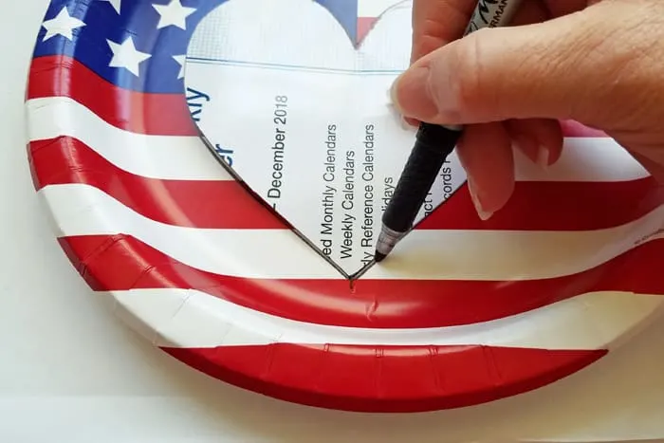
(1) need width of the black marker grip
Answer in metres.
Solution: 0.009
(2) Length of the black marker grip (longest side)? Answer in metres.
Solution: 0.033
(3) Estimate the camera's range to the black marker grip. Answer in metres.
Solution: 0.362
